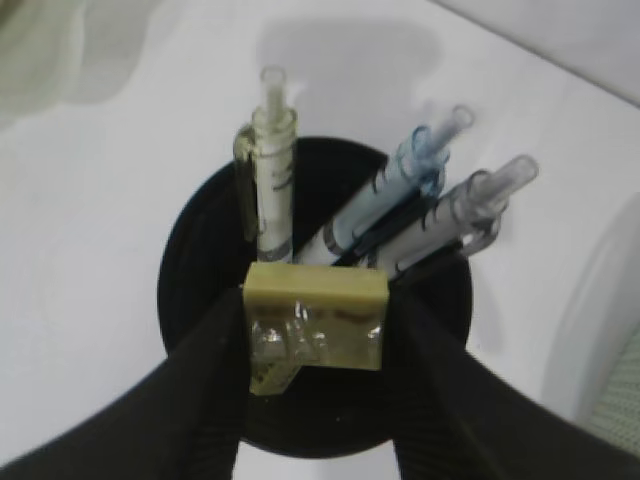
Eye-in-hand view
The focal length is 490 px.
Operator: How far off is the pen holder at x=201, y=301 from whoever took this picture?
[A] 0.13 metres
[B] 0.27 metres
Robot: [A]
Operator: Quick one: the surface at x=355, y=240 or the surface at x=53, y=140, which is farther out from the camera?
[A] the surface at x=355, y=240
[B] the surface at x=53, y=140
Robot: [B]
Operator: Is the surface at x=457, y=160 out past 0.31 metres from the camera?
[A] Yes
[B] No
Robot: [B]
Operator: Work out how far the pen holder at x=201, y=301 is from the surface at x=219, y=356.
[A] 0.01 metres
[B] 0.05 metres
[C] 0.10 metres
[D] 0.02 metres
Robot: [B]
